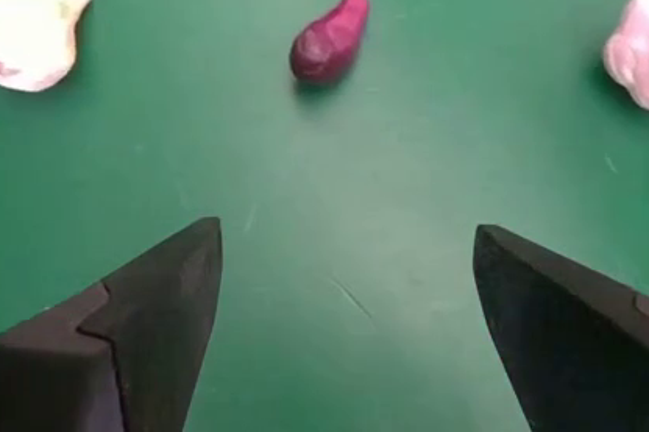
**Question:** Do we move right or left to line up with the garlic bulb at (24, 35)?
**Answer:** left

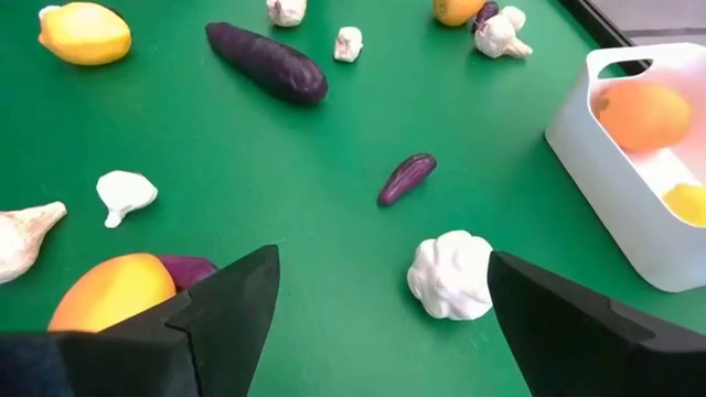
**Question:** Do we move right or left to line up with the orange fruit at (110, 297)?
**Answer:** left

